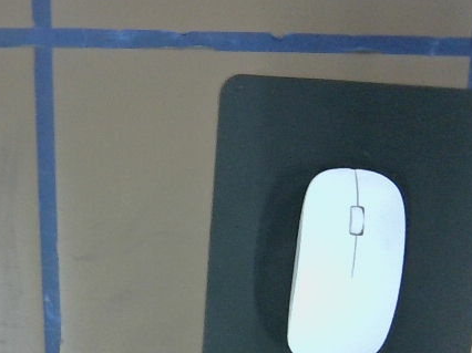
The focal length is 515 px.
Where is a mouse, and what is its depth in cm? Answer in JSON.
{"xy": [348, 266], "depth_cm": 27.5}
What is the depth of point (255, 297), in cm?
30.1
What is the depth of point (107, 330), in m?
0.302
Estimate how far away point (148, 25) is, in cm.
26.9
